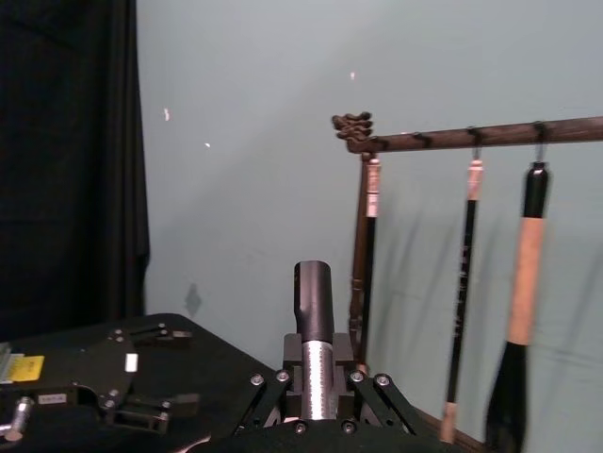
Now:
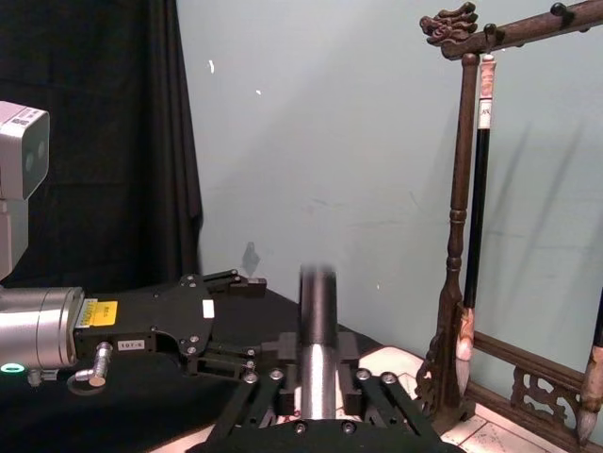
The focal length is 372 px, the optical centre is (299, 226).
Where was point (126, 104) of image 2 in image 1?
[79, 143]
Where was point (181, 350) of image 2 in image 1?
[100, 404]
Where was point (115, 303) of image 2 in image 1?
[41, 358]
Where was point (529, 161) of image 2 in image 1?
[423, 235]
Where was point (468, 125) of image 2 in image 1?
[364, 209]
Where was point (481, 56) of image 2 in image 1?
[372, 157]
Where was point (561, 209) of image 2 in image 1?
[446, 277]
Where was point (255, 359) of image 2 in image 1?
[171, 410]
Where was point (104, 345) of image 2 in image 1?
[24, 400]
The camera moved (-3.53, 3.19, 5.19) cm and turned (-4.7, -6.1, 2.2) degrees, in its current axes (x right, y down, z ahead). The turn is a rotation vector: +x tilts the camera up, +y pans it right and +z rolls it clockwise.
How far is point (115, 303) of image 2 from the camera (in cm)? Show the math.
In image 1: (41, 358)
Lens distortion: small
With the camera's turn undone = (41, 358) rotated by (4.7, 6.1, -2.2) degrees = (105, 326)
Disparity in y = 326 − 303 = 23 px
Pixels from centre = 326 − 226 = 100 px
Depth = (focal length × move down − pixels from centre × move ahead) ÷ disparity = (372 × 3.19 − 100 × 5.19) ÷ 23 = (1186.68 − 519) ÷ 23 = 667.68 ÷ 23 = 29.0 cm
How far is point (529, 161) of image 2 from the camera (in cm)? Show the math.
In image 1: (423, 235)
Lens distortion: small
With the camera's turn undone = (423, 235) rotated by (4.7, 6.1, -2.2) degrees = (469, 198)
Disparity in x = 469 − 529 = -60 px
Pixels from centre = 469 − 299 = 170 px
Depth = (focal length × move right − pixels from centre × move ahead) ÷ disparity = (372 × (-3.53) − 170 × 5.19) ÷ (-60) = (-1313.16 − 882.3) ÷ (-60) = -2195.46 ÷ (-60) = 36.6 cm
